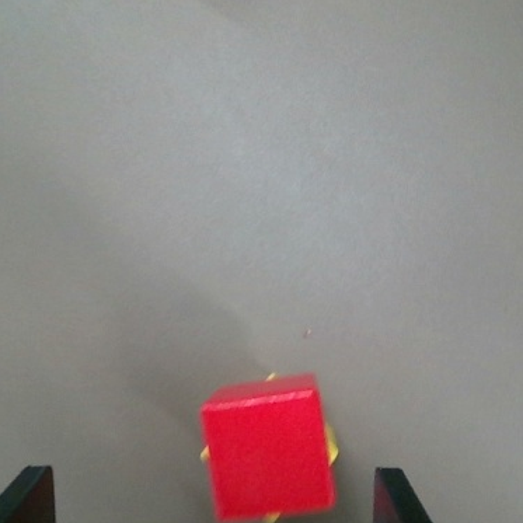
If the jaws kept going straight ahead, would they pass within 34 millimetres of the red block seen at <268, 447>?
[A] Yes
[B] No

[A]

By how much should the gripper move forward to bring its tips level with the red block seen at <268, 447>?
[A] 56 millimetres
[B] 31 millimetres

[A]

